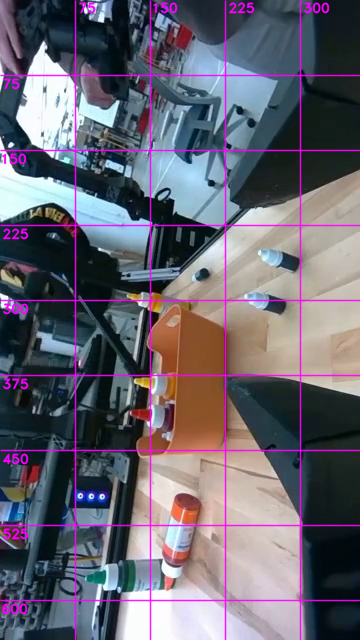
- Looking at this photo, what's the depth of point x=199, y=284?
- 599 millimetres.
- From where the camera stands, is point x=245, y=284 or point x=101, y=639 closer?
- Point x=245, y=284.
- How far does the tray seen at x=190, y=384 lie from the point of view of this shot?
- 422 millimetres.
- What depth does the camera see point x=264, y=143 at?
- 77 millimetres.
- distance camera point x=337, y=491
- 44 millimetres.
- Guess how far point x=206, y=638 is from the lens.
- 376 millimetres.
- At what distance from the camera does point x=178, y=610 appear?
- 437 millimetres.
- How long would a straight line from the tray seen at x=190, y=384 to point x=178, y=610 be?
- 313 millimetres.
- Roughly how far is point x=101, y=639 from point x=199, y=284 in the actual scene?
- 709 millimetres.
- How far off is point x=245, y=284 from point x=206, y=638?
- 439 millimetres.
